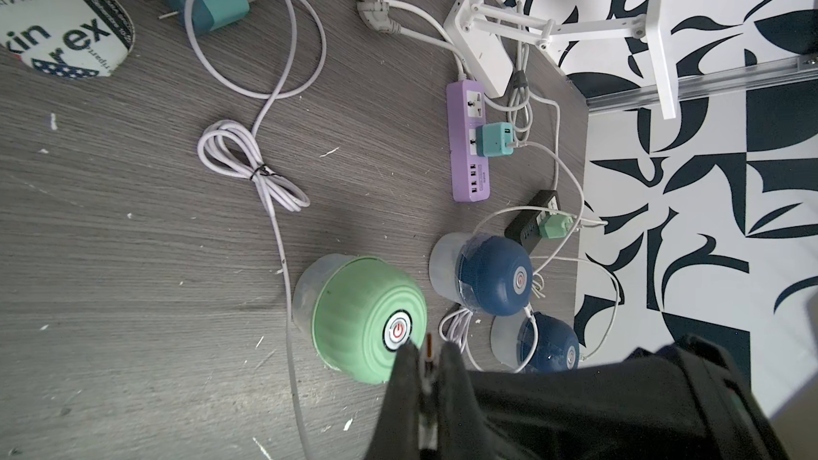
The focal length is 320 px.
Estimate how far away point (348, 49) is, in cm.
34.5
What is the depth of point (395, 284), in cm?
24.2
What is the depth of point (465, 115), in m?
0.434
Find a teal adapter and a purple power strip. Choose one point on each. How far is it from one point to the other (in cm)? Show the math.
Teal adapter: pixel (494, 135), depth ≈ 42.2 cm
Purple power strip: pixel (466, 105), depth ≈ 43.5 cm
Gap across the image ≈ 5.4 cm
Depth gap = 43.5 - 42.2 = 1.3 cm
Straight-line distance = sqrt(gap across the image^2 + depth gap^2) = sqrt(5.4^2 + 1.3^2) = 5.6 cm
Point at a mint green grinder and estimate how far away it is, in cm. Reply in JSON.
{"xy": [358, 299], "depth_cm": 22.8}
